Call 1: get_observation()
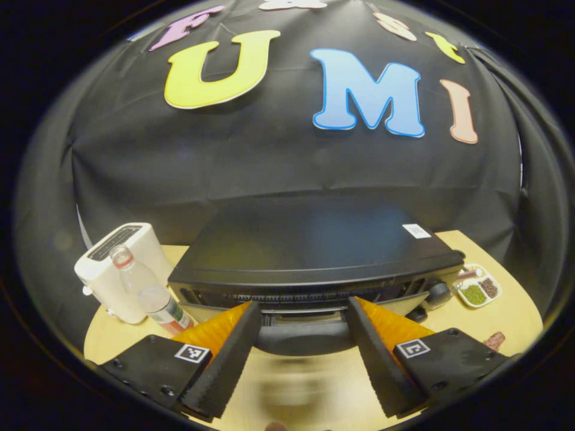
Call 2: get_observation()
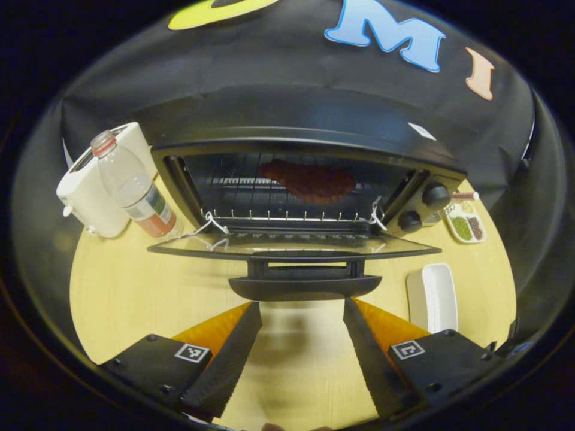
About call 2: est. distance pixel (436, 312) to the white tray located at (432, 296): 4 centimeters
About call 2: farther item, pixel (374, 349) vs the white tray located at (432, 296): the white tray located at (432, 296)
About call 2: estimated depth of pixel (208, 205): 25 centimeters
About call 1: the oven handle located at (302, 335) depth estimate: 13 centimeters
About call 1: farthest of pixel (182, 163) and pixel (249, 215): pixel (182, 163)
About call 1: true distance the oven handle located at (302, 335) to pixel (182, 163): 50 centimeters
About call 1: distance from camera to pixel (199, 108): 38 centimeters
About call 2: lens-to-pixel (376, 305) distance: 23 centimeters
